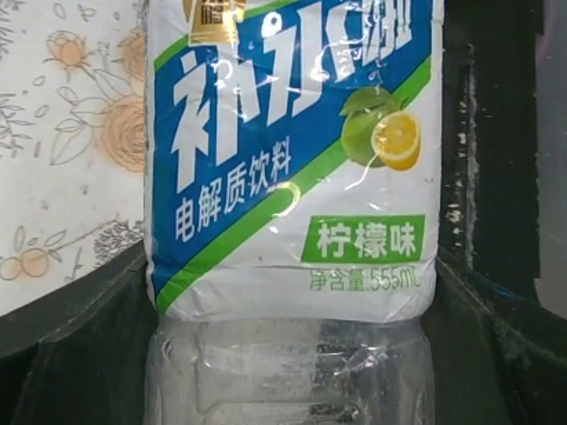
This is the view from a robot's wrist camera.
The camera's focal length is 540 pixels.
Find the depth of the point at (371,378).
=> The point at (371,378) appears at a camera distance of 10.3 centimeters.
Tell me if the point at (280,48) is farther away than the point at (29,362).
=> yes
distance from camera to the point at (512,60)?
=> The point at (512,60) appears at a camera distance of 36.6 centimeters.
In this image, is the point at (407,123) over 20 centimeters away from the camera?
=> no
